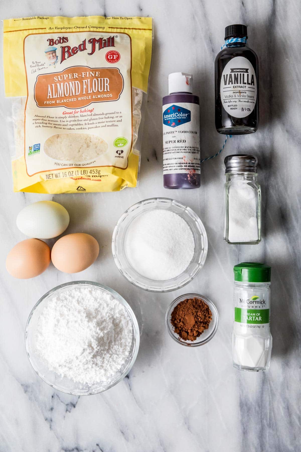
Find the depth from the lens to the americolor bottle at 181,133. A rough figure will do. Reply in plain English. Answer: From the viewpoint of this photo, the americolor bottle at 181,133 is 437 mm away.
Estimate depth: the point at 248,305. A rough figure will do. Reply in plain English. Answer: The distance from the camera to the point at 248,305 is 435 mm.
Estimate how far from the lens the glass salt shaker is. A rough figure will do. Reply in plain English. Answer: The glass salt shaker is at a depth of 445 mm.
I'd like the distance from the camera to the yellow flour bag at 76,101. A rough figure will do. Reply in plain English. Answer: The yellow flour bag at 76,101 is at a depth of 445 mm.
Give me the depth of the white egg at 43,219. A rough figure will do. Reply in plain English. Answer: Looking through the camera, the white egg at 43,219 is about 431 mm away.
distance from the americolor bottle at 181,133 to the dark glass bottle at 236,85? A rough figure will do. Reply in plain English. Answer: As the crow flies, the americolor bottle at 181,133 to the dark glass bottle at 236,85 is 77 mm.
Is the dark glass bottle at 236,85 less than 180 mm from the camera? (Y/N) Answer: N
